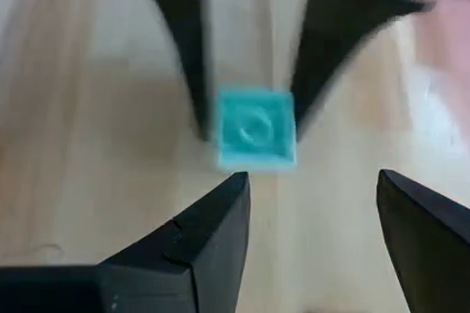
How wide should I open the fingers to get around the small blue block?
Answer: around 3.0 cm
